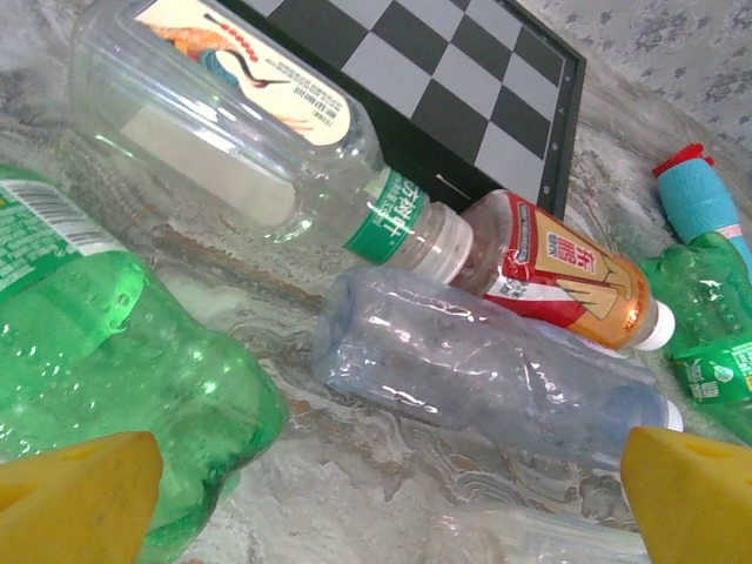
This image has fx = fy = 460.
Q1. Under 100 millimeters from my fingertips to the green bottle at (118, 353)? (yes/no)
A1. Yes

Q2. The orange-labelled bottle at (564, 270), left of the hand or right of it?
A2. Right

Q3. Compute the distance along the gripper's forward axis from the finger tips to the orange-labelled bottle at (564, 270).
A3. 120 millimeters

